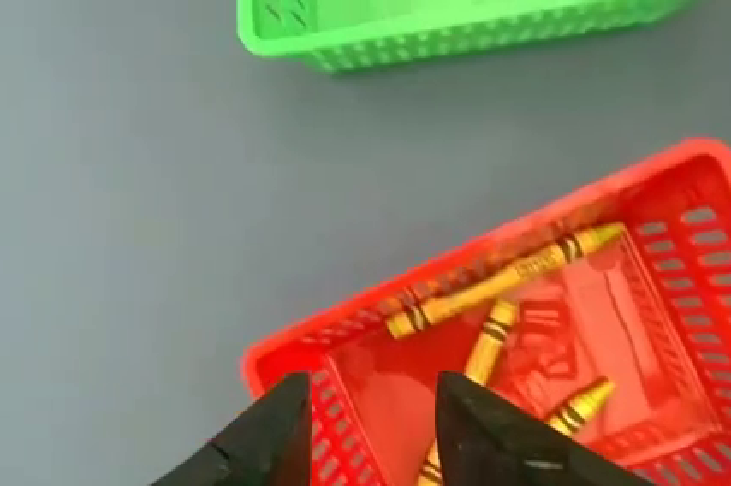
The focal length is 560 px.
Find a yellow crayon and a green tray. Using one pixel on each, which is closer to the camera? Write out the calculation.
Yellow crayon: pixel (577, 245), depth ≈ 19.8 cm
Green tray: pixel (346, 35), depth ≈ 16.4 cm
Compare the depths: 16.4 < 19.8
Closer: green tray
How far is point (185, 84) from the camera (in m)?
0.23
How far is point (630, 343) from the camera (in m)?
0.20
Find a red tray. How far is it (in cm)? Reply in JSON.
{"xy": [677, 315], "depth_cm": 19.8}
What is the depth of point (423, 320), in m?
0.21
